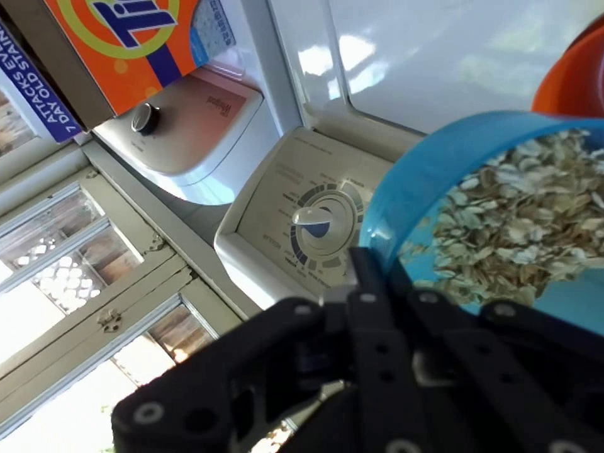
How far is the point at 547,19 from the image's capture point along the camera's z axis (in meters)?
0.279

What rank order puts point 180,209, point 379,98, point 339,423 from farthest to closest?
point 180,209 → point 379,98 → point 339,423

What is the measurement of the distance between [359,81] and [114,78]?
0.274m

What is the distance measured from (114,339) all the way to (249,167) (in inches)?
16.39

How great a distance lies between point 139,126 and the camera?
71.8 cm

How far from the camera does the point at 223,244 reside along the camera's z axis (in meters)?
0.529

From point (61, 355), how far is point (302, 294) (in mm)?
574

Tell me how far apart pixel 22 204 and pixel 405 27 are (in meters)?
1.182

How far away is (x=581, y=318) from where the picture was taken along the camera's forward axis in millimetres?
199

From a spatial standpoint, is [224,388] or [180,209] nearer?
[224,388]

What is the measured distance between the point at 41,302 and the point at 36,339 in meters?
0.157

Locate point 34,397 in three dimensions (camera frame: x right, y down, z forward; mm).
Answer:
(-441, 283, 746)

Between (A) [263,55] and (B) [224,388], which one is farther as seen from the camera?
(A) [263,55]

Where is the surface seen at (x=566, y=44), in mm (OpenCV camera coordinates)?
(156, -108, 280)

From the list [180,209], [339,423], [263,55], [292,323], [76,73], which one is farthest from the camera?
[180,209]

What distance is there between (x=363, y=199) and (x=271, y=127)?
0.235m

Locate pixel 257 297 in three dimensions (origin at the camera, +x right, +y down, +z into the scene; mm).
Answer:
(-51, 80, 522)

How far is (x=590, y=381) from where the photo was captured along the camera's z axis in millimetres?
104

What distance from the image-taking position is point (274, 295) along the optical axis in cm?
47.3

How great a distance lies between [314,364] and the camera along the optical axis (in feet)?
0.403

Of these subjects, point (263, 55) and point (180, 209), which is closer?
point (263, 55)

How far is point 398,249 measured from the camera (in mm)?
149

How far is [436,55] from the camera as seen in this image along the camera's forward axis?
357mm
